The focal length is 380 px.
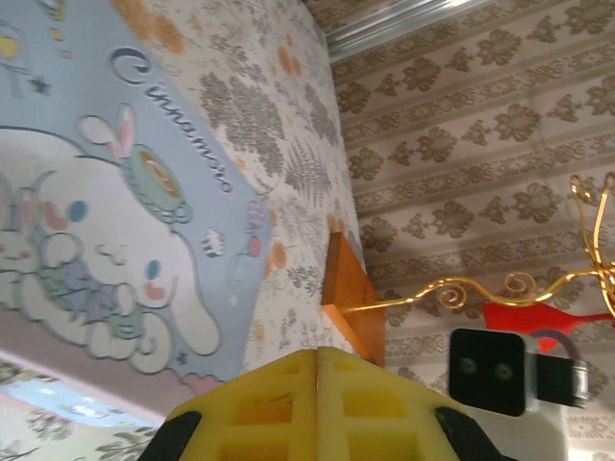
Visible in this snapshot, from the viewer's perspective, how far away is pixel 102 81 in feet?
0.450

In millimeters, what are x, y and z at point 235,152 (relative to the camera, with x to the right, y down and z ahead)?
(-71, -75, 354)

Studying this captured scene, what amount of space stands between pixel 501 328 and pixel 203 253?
1.623 ft

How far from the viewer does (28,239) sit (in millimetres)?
105

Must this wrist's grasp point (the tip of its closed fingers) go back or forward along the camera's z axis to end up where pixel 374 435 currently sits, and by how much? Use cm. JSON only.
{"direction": "back", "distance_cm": 3.5}

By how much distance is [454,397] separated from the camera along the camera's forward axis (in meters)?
0.207

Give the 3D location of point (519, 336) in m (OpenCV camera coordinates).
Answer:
(0.109, 0.055, 0.194)

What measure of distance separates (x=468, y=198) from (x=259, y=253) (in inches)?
21.37

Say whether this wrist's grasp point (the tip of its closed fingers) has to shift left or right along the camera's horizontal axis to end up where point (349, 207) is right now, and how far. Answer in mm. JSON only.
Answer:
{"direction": "right", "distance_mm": 65}

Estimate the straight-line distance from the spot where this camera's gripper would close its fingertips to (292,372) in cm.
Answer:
1.6

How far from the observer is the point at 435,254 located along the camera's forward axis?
67.2 centimetres

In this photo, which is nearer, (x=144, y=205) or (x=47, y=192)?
(x=47, y=192)

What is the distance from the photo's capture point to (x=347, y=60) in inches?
30.29

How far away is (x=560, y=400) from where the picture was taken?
0.182 meters

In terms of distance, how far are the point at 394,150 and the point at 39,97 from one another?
2.161 ft

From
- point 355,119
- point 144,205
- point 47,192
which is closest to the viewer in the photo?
point 47,192

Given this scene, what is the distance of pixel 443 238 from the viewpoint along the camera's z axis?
2.193ft

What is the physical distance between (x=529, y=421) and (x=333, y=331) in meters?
0.307

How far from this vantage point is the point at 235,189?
0.204 m

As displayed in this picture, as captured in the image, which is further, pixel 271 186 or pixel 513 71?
pixel 513 71

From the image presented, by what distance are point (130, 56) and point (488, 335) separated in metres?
0.221

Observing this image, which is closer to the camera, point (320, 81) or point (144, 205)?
point (144, 205)

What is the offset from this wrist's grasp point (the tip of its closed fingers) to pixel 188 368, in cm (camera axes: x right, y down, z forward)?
(-5.1, 2.1, 5.5)

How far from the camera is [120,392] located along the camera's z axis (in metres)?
0.121

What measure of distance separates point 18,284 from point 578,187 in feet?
2.307

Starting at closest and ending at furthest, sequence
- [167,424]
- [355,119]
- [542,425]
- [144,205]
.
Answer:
[167,424] < [144,205] < [542,425] < [355,119]

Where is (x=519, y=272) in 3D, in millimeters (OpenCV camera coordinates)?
(346, 68, 616)
